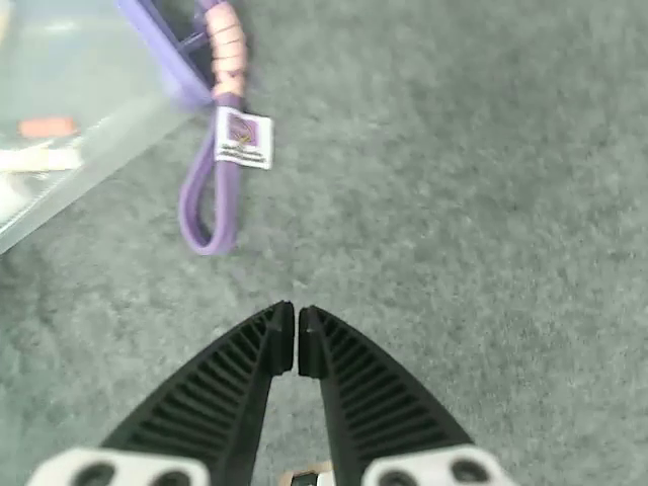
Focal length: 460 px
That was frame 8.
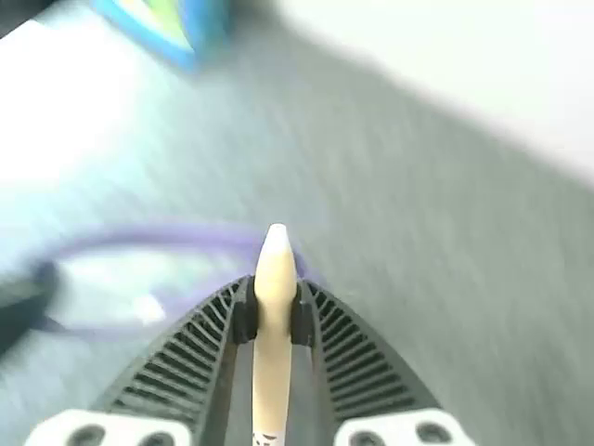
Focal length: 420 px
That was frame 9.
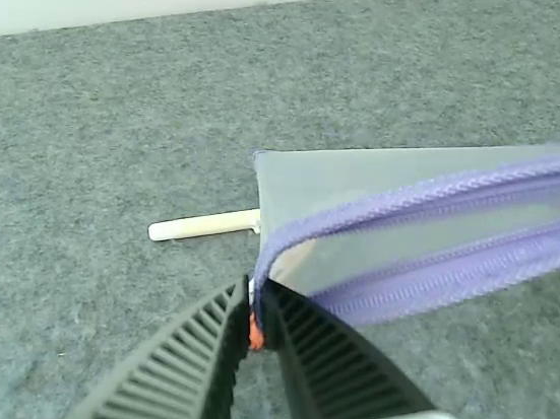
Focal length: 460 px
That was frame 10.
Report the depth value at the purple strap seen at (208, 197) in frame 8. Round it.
25 centimetres.

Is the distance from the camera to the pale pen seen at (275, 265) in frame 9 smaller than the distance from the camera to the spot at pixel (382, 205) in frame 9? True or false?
True

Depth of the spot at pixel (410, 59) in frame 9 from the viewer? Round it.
47 centimetres.

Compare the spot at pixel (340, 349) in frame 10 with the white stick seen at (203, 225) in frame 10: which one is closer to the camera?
It's the spot at pixel (340, 349) in frame 10.

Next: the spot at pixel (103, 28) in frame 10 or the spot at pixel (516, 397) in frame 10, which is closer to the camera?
The spot at pixel (516, 397) in frame 10, I think.

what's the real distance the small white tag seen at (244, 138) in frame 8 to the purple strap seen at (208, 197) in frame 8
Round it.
Somewhere around 4 centimetres.

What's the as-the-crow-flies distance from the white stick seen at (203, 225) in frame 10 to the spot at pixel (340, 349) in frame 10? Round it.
They're about 19 centimetres apart.

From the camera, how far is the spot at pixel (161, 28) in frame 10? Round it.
Its depth is about 43 centimetres.

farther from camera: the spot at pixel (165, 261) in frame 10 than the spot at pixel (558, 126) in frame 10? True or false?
False

